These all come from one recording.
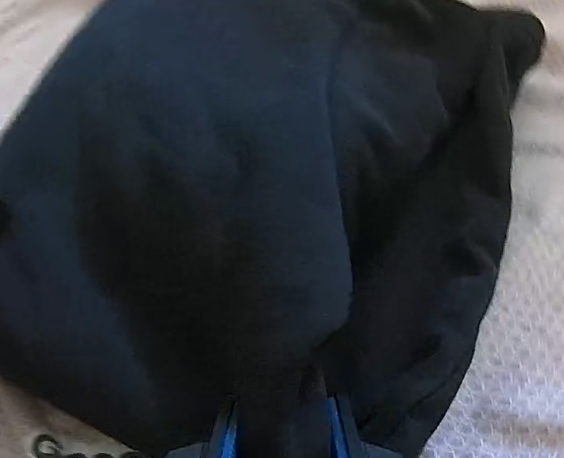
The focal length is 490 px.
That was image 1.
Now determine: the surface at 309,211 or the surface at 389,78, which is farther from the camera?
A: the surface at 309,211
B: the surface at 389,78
B
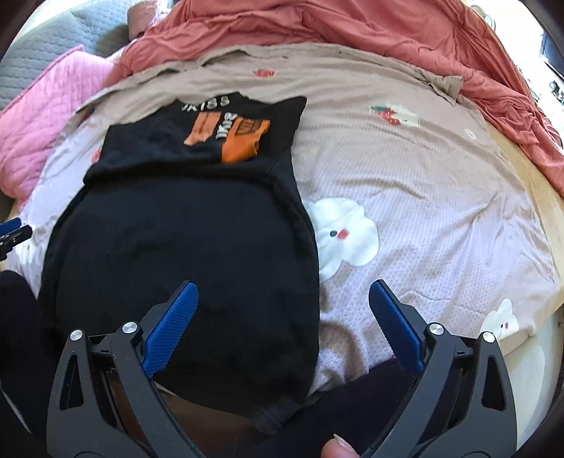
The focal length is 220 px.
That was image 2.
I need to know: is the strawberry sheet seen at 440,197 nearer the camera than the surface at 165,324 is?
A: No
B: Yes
A
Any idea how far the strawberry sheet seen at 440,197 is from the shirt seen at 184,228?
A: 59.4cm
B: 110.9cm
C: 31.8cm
C
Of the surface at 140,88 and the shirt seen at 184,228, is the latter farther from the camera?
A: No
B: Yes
A
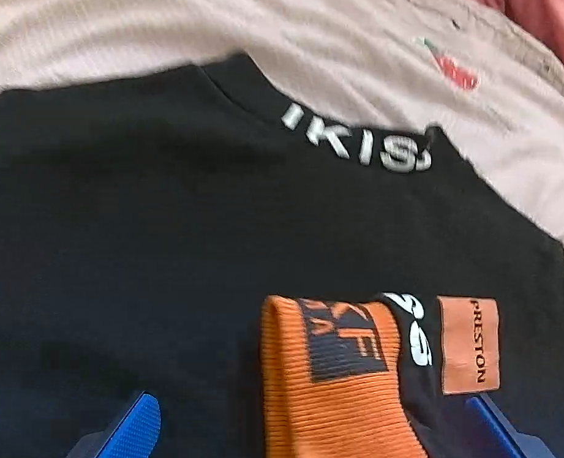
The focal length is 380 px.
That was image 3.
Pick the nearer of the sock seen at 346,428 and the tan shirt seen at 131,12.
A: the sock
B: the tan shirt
A
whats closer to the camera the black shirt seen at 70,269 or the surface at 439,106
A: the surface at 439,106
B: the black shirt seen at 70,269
B
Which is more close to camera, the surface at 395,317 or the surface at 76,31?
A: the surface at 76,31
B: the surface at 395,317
B
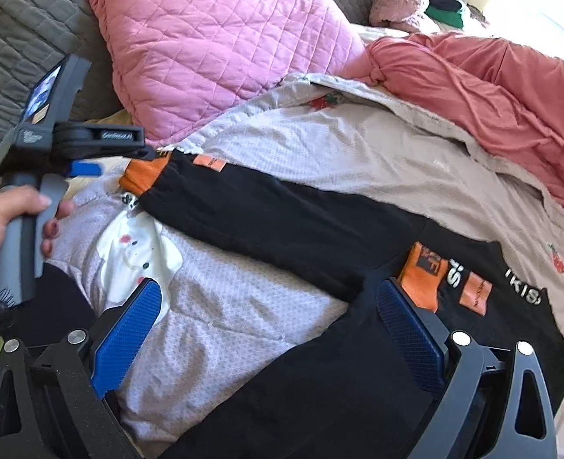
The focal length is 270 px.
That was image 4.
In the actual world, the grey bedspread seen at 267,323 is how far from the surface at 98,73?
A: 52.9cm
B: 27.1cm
A
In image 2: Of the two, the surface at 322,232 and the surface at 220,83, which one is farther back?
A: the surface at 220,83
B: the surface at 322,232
A
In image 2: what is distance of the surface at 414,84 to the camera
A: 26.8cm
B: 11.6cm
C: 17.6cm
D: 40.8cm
D
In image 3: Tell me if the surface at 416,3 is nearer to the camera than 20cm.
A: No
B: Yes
A
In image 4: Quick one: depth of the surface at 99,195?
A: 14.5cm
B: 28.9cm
B
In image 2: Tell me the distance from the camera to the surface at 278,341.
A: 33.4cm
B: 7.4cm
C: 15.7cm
C
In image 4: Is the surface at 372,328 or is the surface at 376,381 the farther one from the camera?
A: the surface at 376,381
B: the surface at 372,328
B
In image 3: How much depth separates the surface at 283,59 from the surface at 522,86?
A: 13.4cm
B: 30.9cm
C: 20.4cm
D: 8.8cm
A
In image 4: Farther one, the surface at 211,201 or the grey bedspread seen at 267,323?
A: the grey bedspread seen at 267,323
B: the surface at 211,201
B
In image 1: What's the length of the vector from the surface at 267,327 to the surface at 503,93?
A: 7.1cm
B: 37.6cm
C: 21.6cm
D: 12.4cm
D
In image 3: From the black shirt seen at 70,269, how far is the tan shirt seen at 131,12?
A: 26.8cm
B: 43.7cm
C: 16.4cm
C
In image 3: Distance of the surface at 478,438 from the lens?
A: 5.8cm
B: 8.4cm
B
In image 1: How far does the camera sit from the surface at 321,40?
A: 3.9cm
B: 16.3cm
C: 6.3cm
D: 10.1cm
B
